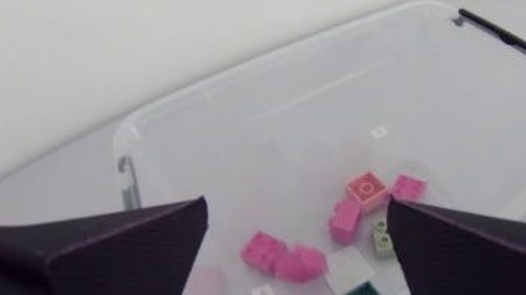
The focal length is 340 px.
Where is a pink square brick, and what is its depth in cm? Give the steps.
Location: (364, 187)
Endpoints: (353, 178), (380, 204)
Size in the image = sqrt((380 - 353)^2 + (204 - 178)^2) = 37 px
Physical size ≈ 3.8 cm
Distance = focal length * physical size / size in the image = 340 * 3.8 / 37 = 34.9 cm
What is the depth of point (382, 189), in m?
0.32
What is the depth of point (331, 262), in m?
0.29
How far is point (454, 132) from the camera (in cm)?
31.1
